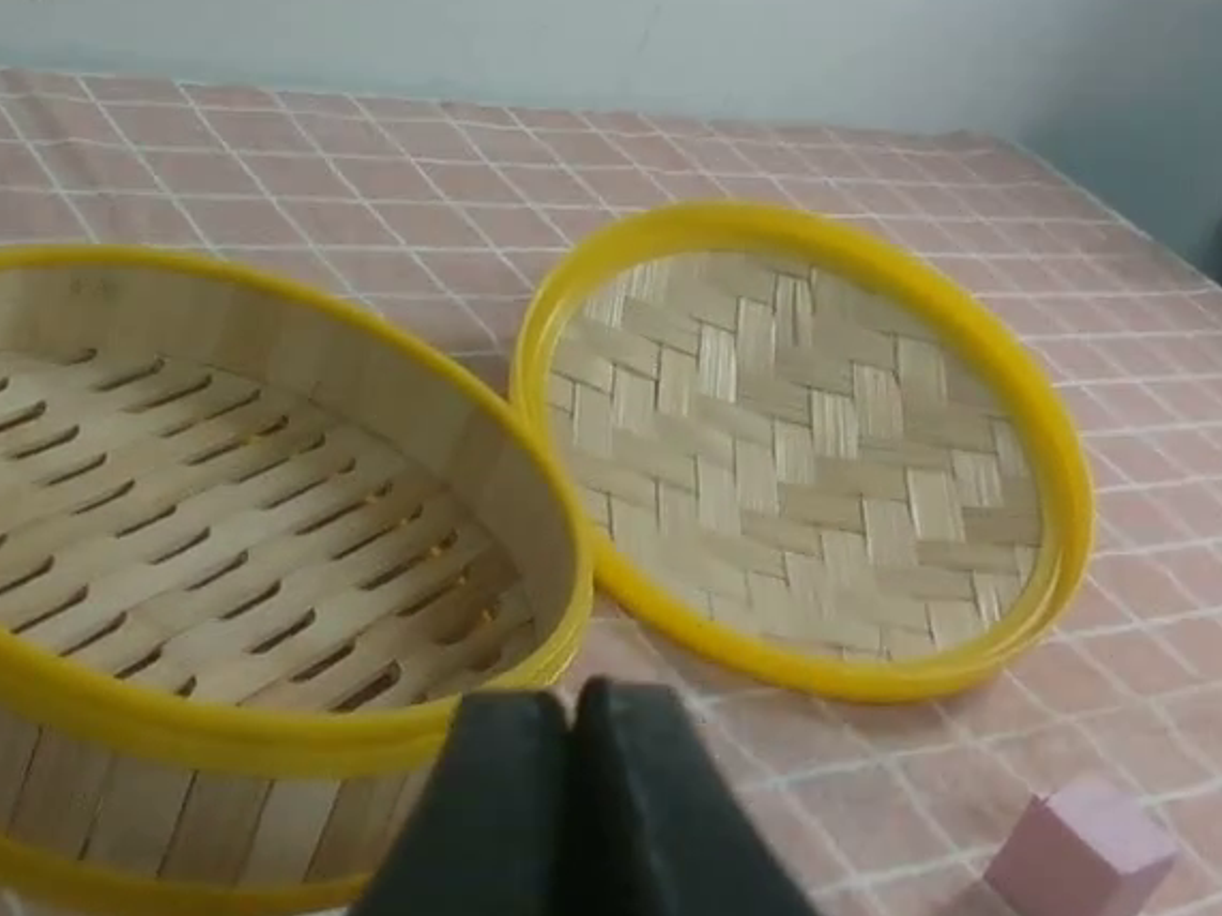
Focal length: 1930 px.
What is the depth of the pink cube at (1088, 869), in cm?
57.9
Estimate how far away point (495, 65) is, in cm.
100.5
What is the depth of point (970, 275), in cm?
104.2
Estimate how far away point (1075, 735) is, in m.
0.69
